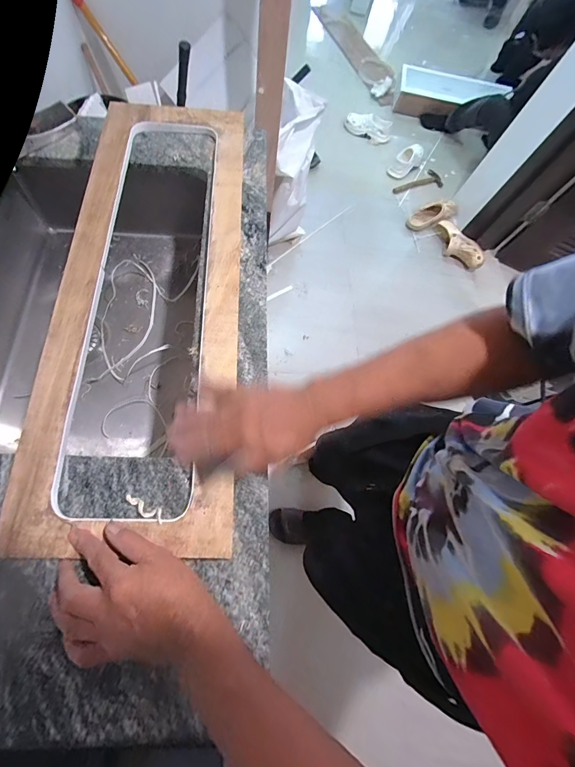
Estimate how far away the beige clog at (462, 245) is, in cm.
162.9
